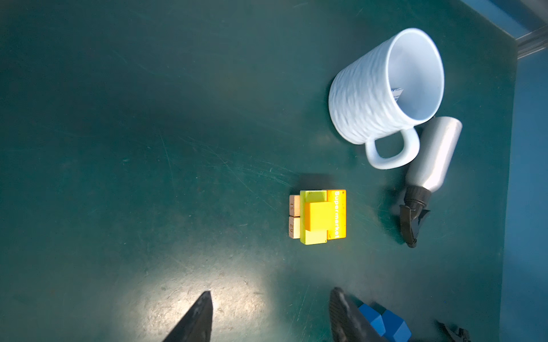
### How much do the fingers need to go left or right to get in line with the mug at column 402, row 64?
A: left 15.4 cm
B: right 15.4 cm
B

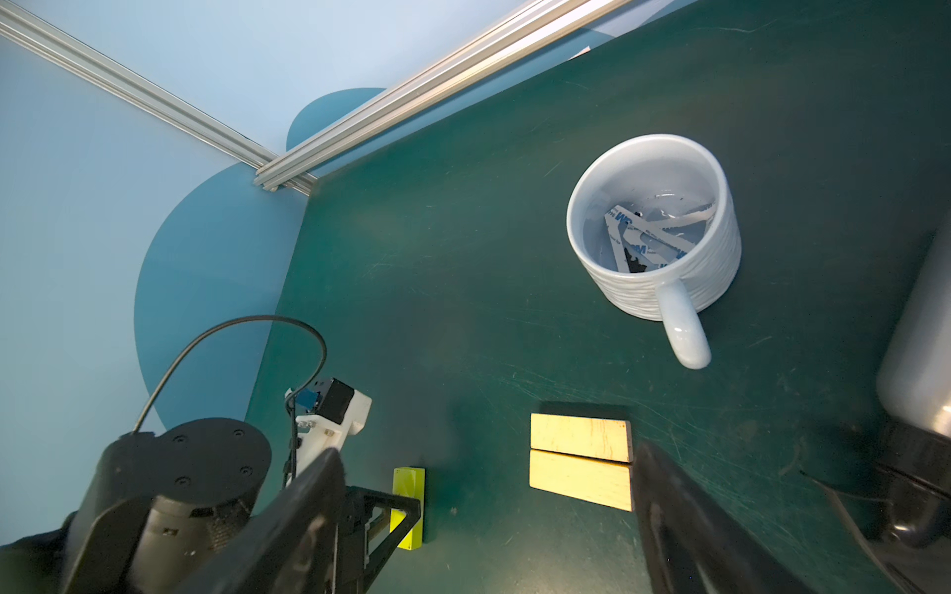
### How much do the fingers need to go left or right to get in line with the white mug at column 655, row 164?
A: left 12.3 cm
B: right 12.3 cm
B

